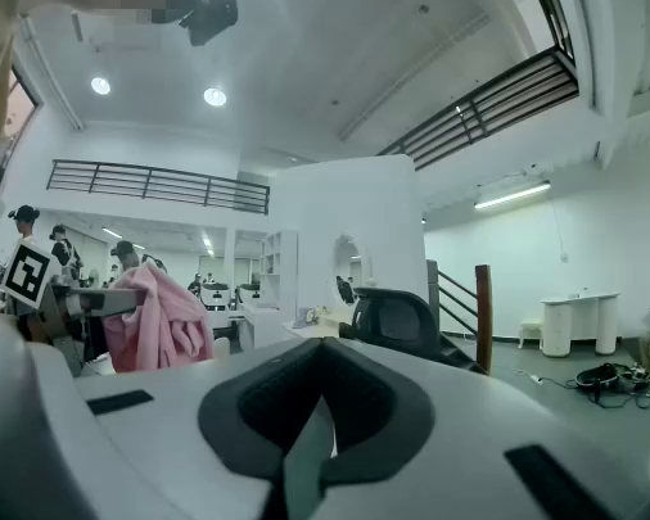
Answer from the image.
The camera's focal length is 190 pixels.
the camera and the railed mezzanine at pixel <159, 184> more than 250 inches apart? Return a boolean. false
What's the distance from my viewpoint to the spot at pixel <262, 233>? 494.0 centimetres
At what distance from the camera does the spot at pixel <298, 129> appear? 579.7 centimetres
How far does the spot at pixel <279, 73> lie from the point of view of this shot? 374.9 centimetres
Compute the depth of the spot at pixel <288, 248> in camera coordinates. 281.2 centimetres
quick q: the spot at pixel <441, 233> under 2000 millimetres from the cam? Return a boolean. false
